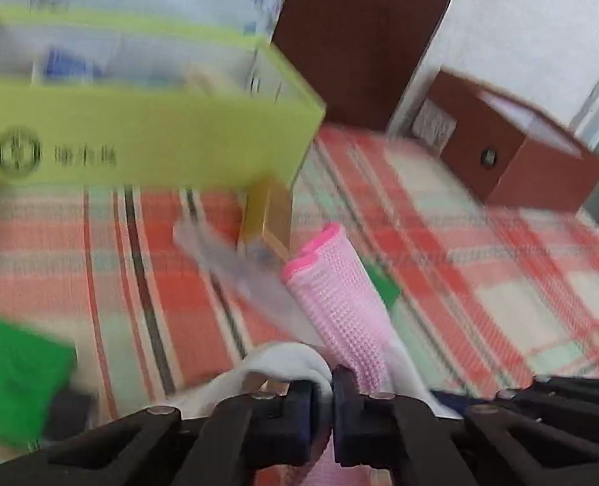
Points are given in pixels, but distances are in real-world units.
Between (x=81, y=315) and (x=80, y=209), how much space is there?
95 millimetres

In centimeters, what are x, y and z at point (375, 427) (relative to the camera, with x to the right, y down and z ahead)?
(1.7, 4.3, 10.2)

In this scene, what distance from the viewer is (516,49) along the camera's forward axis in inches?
25.45

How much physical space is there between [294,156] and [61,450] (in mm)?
334

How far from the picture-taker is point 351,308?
13.6 cm

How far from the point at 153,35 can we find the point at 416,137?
398mm

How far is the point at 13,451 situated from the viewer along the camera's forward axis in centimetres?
17.6

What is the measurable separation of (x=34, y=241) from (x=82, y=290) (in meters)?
0.05

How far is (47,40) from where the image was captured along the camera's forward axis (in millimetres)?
361

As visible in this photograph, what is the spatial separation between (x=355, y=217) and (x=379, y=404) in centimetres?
33.3

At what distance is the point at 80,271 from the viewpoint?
0.27m

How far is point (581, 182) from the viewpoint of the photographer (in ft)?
2.06

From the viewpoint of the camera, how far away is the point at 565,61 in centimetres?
70.4

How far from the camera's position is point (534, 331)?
0.41 meters

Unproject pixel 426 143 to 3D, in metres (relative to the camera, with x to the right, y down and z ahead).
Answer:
(0.177, -0.142, 0.632)

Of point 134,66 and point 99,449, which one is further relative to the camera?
point 134,66

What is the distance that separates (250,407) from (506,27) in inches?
27.59

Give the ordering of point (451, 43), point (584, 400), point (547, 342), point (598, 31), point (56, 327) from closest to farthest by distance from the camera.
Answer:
1. point (584, 400)
2. point (56, 327)
3. point (547, 342)
4. point (451, 43)
5. point (598, 31)

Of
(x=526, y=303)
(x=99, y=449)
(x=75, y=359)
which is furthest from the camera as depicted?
(x=526, y=303)

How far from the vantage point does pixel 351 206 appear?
44.5 cm

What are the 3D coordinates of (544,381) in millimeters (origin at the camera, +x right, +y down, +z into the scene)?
(114, 64, 190)

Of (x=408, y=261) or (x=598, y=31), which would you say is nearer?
(x=408, y=261)

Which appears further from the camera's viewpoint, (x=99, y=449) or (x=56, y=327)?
(x=56, y=327)
